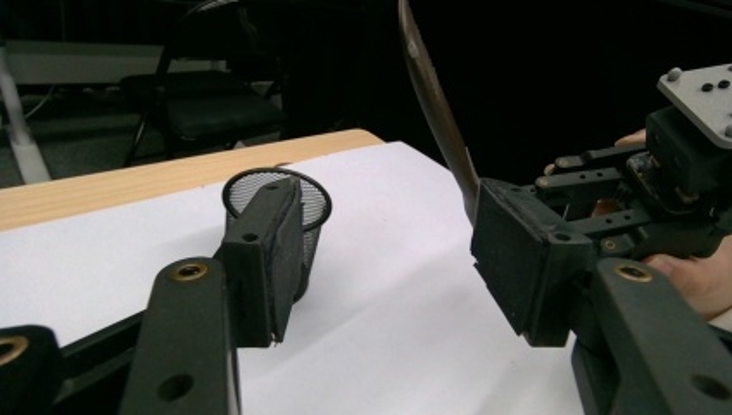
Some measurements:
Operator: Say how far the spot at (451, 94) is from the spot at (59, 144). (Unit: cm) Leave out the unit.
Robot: 152.7
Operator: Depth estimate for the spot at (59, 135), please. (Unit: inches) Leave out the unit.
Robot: 59.5
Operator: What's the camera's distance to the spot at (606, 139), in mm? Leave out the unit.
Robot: 1052
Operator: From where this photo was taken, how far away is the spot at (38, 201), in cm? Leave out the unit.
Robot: 39.6
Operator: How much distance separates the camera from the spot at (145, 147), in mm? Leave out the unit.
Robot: 1454
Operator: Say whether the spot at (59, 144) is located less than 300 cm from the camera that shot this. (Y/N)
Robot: Y
